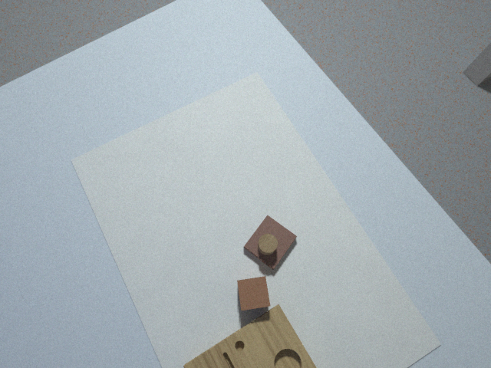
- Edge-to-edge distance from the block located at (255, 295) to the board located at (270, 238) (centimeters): 1.8
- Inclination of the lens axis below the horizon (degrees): 71
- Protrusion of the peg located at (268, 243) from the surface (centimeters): 2.2
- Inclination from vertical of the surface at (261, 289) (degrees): 90
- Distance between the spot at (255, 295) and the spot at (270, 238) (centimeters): 8.1
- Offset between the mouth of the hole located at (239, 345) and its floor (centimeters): 1.1
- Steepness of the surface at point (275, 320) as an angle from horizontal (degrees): 0
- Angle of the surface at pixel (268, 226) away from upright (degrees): 90
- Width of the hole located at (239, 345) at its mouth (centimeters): 1.3
